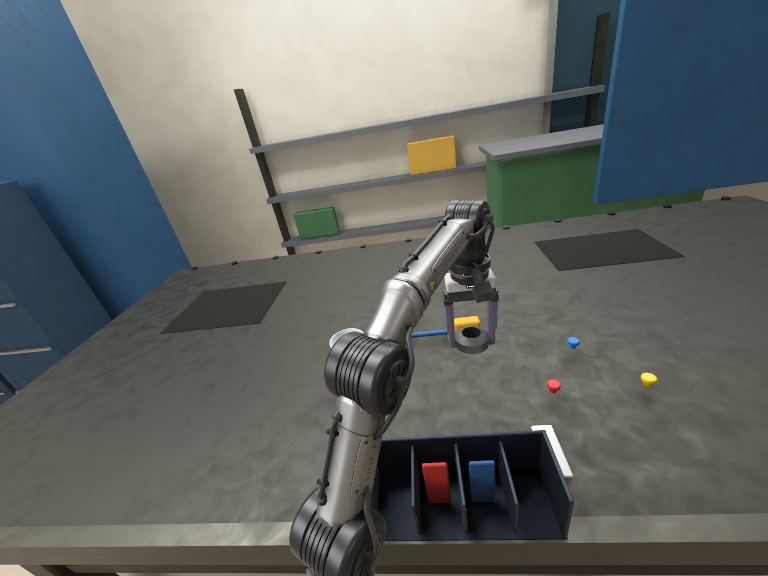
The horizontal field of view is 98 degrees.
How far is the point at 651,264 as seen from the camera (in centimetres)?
126.1

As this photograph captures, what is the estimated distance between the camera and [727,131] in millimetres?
2133

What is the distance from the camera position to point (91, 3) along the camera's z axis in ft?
9.659

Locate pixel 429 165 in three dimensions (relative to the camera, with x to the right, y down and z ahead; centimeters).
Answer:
(44.6, -120.0, 329.5)

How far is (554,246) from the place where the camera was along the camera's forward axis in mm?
1510

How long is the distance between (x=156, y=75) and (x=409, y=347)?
413.2 cm

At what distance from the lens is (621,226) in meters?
1.580

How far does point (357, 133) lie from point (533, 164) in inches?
62.28

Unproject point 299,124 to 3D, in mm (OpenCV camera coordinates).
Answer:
(-834, -1614, 3322)

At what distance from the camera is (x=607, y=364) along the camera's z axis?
2.907 feet

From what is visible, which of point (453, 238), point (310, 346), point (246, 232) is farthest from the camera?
point (246, 232)

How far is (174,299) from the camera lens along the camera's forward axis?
5.570ft

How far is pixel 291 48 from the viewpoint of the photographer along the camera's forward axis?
301.6 cm

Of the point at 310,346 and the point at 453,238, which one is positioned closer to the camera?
the point at 453,238

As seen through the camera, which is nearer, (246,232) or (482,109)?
(482,109)

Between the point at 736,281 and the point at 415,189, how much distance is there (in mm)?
2796

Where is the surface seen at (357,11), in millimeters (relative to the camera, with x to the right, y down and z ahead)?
(-225, -2347, 2856)

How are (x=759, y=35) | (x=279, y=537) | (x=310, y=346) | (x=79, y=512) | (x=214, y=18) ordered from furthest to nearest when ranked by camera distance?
(x=214, y=18) > (x=759, y=35) > (x=310, y=346) > (x=79, y=512) > (x=279, y=537)

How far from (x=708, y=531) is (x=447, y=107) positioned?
3.357 m

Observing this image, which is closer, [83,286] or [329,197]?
[83,286]

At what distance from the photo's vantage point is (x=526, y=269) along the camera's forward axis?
4.530 ft

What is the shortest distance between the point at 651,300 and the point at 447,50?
9.337 ft

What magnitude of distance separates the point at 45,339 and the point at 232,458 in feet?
6.780
